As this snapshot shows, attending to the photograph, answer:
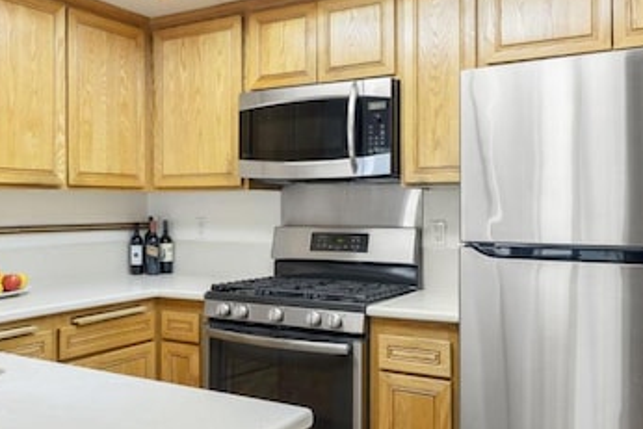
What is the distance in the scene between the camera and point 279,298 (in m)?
2.68

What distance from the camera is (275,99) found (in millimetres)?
2973

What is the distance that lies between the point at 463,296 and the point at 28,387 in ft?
4.31

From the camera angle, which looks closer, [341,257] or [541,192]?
[541,192]

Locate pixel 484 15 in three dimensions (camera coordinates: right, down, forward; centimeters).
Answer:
(60, -75, 263)

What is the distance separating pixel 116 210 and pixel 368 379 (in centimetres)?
179

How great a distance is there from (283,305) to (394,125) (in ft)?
2.78

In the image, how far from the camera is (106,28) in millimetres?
3129

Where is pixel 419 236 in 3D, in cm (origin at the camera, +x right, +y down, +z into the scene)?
(42, 10, 303)

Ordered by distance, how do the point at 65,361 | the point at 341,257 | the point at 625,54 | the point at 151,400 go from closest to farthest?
1. the point at 151,400
2. the point at 625,54
3. the point at 65,361
4. the point at 341,257

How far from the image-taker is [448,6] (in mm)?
2693

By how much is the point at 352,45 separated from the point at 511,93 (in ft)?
3.33

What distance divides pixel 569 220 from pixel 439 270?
112 centimetres

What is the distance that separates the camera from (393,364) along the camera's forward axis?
2507 millimetres

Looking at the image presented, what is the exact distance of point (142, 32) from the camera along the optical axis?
10.9 feet

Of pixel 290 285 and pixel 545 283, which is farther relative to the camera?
pixel 290 285

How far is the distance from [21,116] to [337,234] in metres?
1.48

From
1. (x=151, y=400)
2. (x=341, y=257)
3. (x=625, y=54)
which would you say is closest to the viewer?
(x=151, y=400)

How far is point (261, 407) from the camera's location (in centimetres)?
114

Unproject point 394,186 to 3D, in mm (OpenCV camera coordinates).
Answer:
(321, -126, 3101)

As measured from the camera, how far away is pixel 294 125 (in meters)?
2.93

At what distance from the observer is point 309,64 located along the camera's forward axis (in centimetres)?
298

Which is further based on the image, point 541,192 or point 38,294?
point 38,294
